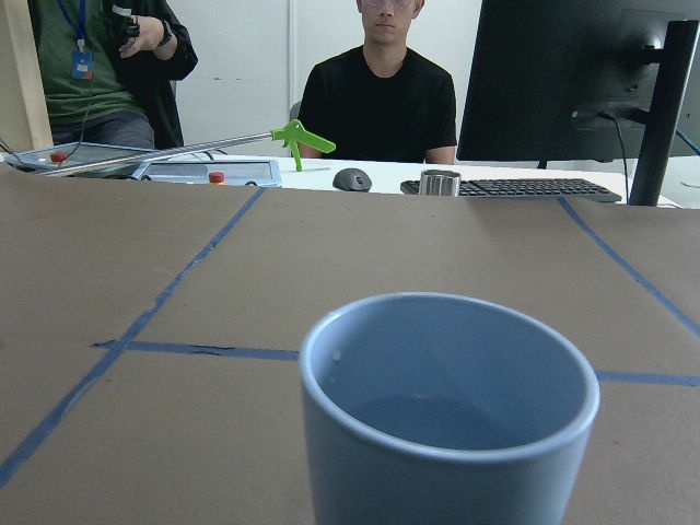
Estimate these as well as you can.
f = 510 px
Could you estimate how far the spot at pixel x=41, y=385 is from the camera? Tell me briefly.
The depth is 0.287 m.
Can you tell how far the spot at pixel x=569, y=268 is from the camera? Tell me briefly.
Estimated at 0.474 m.
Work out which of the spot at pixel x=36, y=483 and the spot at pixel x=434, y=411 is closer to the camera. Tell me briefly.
The spot at pixel x=434, y=411 is closer.
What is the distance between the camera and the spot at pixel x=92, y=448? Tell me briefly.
That's 0.243 m.
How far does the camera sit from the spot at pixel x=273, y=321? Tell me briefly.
Depth: 0.366 m.
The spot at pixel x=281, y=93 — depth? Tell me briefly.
It's about 2.488 m away.
